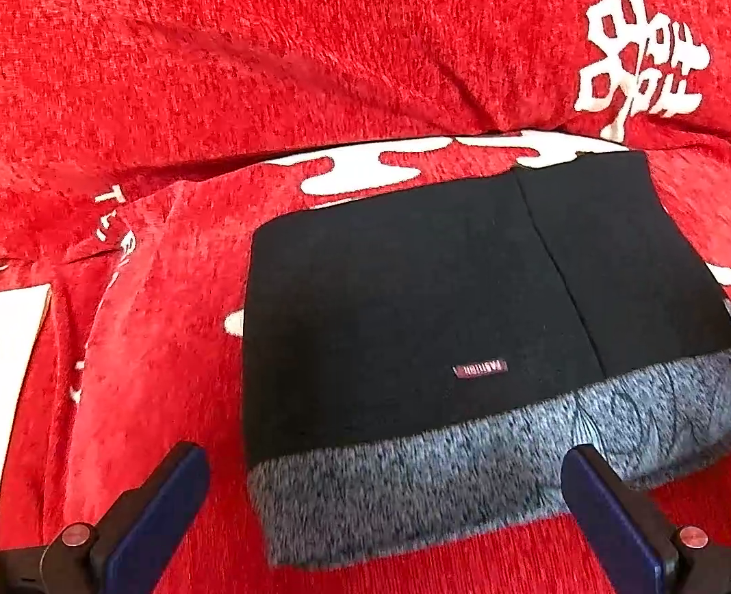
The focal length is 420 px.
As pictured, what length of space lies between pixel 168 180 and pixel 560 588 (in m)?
0.433

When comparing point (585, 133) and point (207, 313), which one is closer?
point (207, 313)

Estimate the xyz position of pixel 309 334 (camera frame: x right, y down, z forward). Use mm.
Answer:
(-26, 17, 191)

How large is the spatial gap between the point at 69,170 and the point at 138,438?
0.276 meters

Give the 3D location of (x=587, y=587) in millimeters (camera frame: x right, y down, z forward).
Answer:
(109, 143, 151)

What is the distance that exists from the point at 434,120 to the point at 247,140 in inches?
6.58

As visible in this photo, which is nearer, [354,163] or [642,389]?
[642,389]

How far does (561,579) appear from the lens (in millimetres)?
156

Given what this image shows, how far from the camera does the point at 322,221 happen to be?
24.6 centimetres

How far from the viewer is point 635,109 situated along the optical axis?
352mm

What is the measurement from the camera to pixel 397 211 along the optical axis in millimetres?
238

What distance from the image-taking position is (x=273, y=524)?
0.450 ft

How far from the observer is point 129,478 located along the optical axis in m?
0.210

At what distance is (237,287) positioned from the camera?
0.292 m

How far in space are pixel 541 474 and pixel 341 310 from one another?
0.114 m

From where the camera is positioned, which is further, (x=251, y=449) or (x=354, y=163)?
(x=354, y=163)

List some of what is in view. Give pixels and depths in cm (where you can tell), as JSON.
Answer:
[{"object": "grey fleecy lining band", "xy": [482, 472]}, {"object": "small pink label", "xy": [480, 370], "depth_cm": 16.6}]

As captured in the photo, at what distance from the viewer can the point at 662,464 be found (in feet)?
0.447
